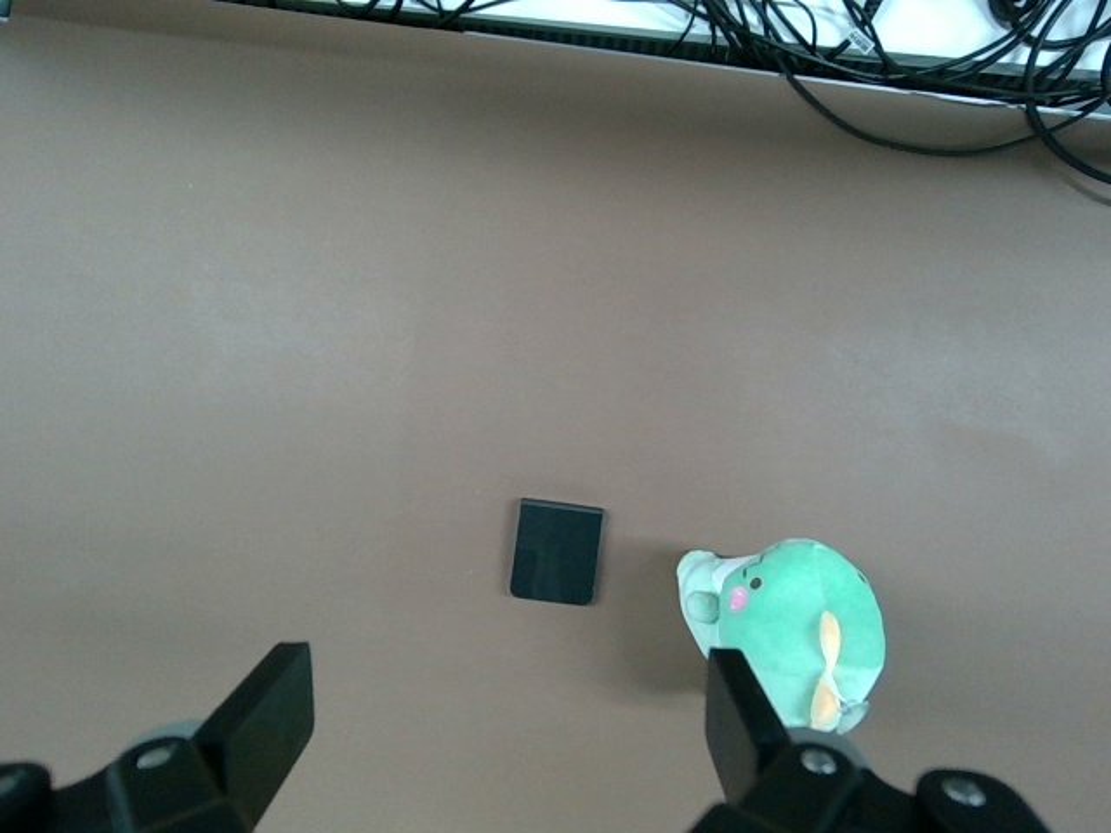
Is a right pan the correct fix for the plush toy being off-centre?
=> yes
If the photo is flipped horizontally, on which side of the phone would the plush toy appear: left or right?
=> left
